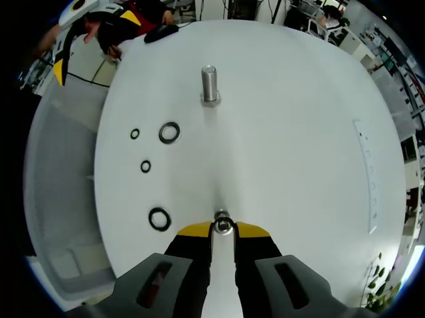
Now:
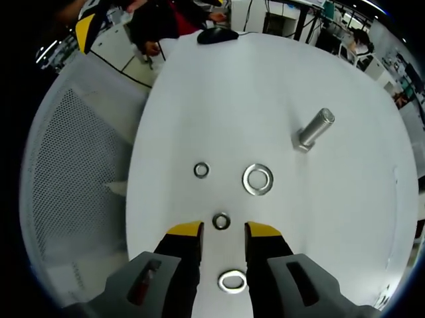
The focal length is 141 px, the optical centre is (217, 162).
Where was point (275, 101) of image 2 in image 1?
[194, 74]
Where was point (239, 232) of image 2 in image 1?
[161, 173]
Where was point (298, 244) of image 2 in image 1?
[214, 183]
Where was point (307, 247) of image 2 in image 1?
[226, 187]
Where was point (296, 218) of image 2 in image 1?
[208, 159]
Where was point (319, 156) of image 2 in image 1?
[232, 107]
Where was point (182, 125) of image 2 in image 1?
[127, 108]
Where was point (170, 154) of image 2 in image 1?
[120, 128]
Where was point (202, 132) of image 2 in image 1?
[139, 109]
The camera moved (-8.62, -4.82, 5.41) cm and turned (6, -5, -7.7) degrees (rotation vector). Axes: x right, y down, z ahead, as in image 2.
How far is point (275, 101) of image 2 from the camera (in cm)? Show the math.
In image 1: (194, 74)
Lens distortion: too large to triangulate
Estimated depth ≈ 18.2 cm
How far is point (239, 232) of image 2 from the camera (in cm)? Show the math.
In image 1: (161, 173)
Lens distortion: too large to triangulate
Estimated depth ≈ 13.2 cm
